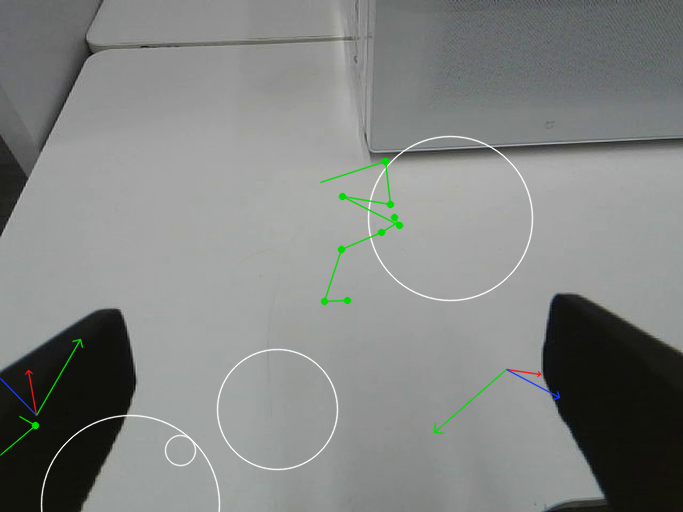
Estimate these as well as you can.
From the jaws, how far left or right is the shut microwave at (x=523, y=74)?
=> 6.7in to the right
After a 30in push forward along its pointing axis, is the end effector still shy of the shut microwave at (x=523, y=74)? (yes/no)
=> no
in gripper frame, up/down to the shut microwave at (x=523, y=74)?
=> 1.4in up
